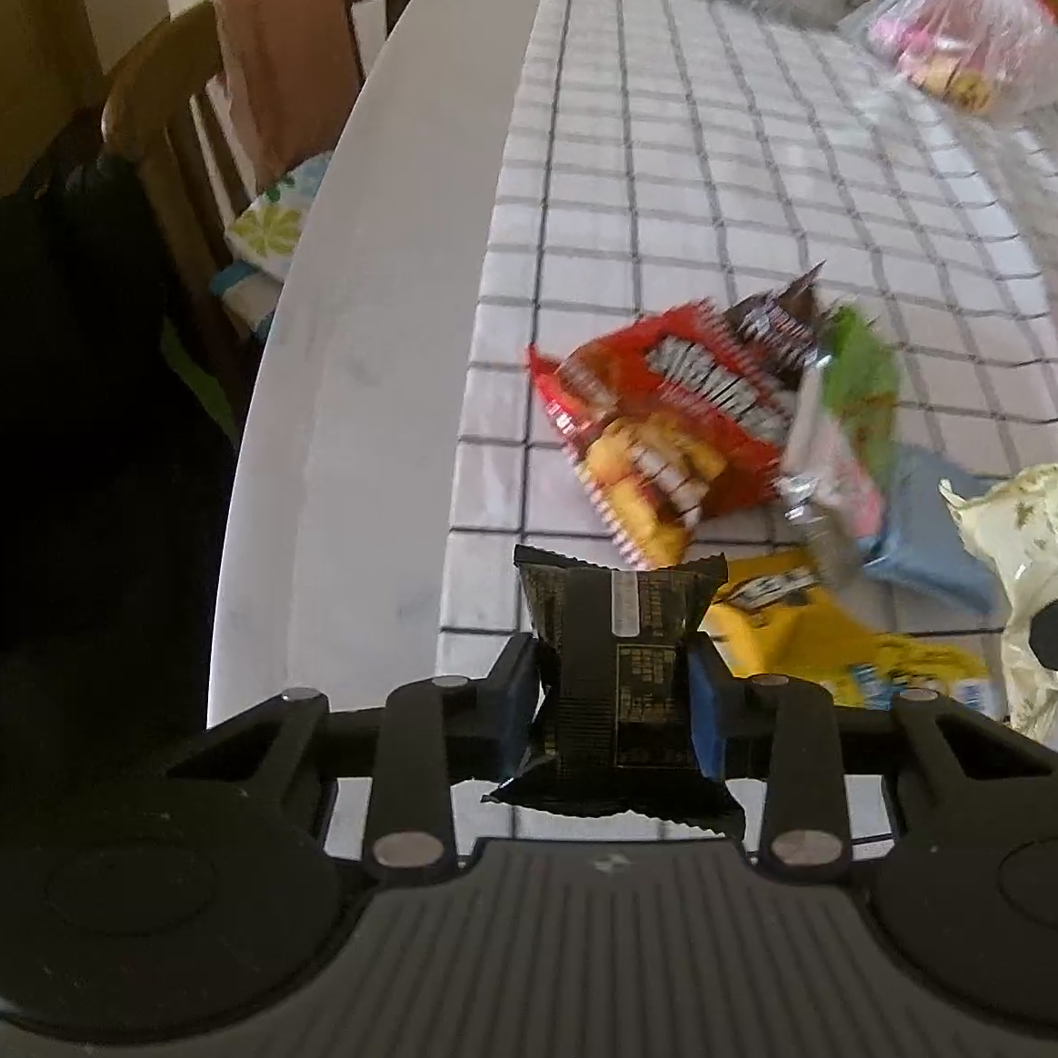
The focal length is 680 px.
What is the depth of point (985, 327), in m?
0.344
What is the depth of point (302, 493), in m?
0.241
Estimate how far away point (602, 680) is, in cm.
13.4
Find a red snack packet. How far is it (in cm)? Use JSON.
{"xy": [673, 428], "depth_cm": 23.4}
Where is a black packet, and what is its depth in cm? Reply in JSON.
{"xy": [608, 748], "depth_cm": 12.8}
